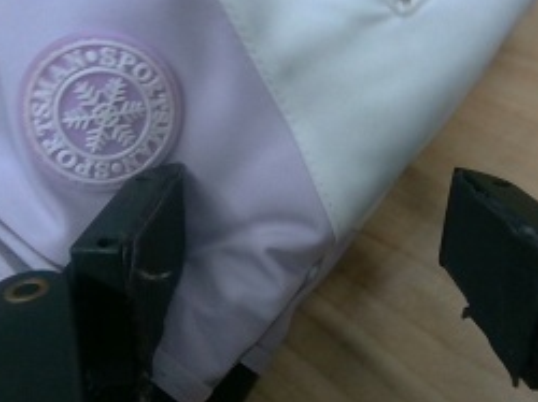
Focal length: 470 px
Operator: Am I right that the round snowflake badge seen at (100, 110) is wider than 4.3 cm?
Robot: No
